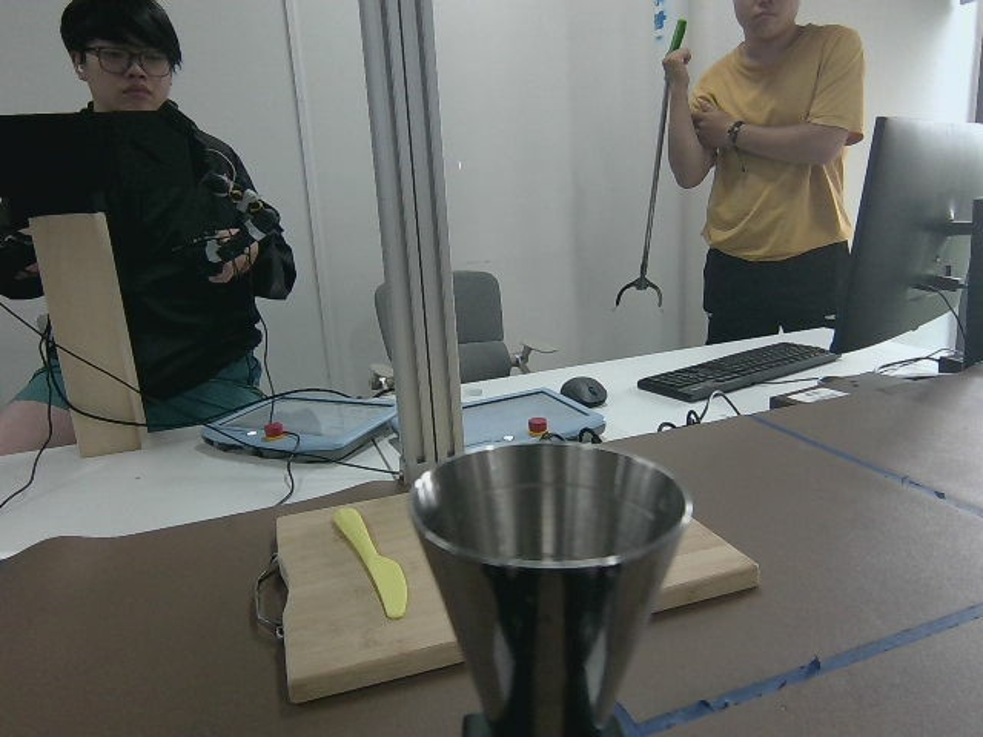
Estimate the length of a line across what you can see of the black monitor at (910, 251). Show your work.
Physical size ≈ 31.2 cm
Edge pixels: (894, 337), (936, 122)
Apparent size = √((936 − 894)² + (337 − 122)²) = 219 px
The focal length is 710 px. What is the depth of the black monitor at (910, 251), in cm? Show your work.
Depth = focal length × physical size ÷ apparent size = 710 × 31.2 ÷ 219 = 101.2 cm
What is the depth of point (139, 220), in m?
1.269
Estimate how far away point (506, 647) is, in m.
0.191
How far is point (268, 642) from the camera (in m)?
0.487
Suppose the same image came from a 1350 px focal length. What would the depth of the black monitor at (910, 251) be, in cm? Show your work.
Depth = focal length × physical size ÷ apparent size = 1350 × 31.2 ÷ 219 = 192.3 cm
